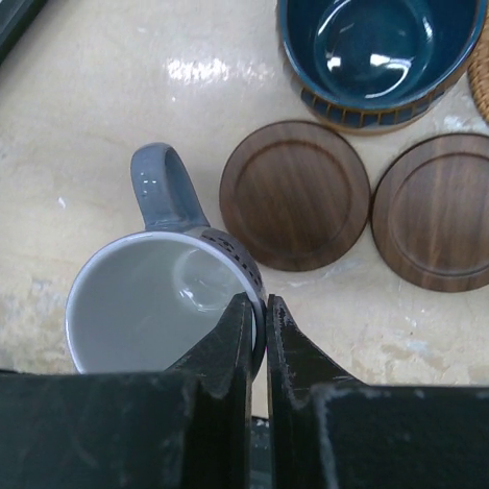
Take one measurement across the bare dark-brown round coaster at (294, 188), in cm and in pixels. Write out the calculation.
Physical size ≈ 8.8 cm
Opposite edges: (244, 141), (348, 249)
Size in the image = sqrt((348 - 244)^2 + (249 - 141)^2) = 150 px
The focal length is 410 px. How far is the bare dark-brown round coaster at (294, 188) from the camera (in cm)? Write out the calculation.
Distance = focal length * physical size / size in the image = 410 * 8.8 / 150 = 24.1 cm
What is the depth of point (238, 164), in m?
0.244
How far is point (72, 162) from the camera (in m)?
0.271
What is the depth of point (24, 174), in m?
0.280
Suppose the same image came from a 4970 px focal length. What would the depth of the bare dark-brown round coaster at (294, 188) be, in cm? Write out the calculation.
Distance = focal length * physical size / size in the image = 4970 * 8.8 / 150 = 291.6 cm
